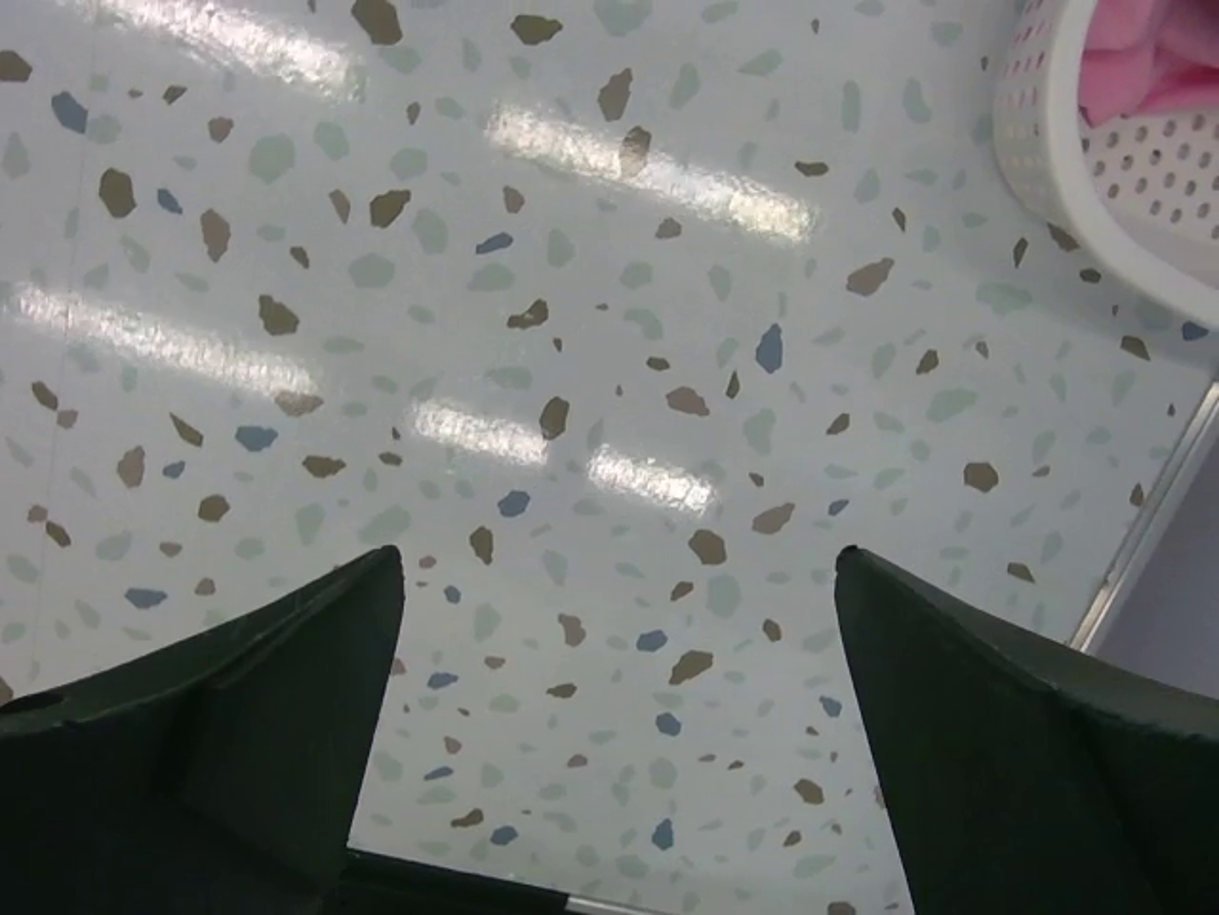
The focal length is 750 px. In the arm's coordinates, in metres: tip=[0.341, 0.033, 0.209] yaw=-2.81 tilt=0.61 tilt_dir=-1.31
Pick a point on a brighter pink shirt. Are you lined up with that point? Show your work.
Brighter pink shirt: pixel (1147, 58)
Going straight down, the gripper lands at: (598, 392)
Gap right in the image: about 0.197 m
Gap up in the image: about 0.130 m
Image right, in the arm's axes = (cos(yaw), sin(yaw)) = (cos(-2.81), sin(-2.81)) = (-0.946, -0.326)
Image up, in the arm's axes = (-sin(yaw), cos(yaw)) = (0.326, -0.946)
Move = gap right * image right + gap up * image up = 0.197 * (-0.946, -0.326) + 0.130 * (0.326, -0.946) = (-0.144, -0.187) m
Goal = tip + move = (0.341, 0.033) + (-0.144, -0.187) = (0.197, -0.154) m
Length of the move = sqrt((-0.144)^2 + (-0.187)^2) = 0.236 m
Lined up (within 0.02 m)? 0.236 >= 0.02, so no
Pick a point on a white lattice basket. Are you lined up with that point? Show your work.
White lattice basket: pixel (1067, 155)
Going straight down, the gripper lands at: (598, 392)
Gap right in the image: about 0.148 m
Gap up in the image: about 0.092 m
Image right, in the arm's axes = (cos(yaw), sin(yaw)) = (cos(-2.81), sin(-2.81)) = (-0.946, -0.326)
Image up, in the arm's axes = (-sin(yaw), cos(yaw)) = (0.326, -0.946)
Move = gap right * image right + gap up * image up = 0.148 * (-0.946, -0.326) + 0.092 * (0.326, -0.946) = (-0.110, -0.135) m
Goal = tip + move = (0.341, 0.033) + (-0.110, -0.135) = (0.231, -0.102) m
Length of the move = sqrt((-0.110)^2 + (-0.135)^2) = 0.174 m
Lined up (within 0.02 m)? 0.174 >= 0.02, so no
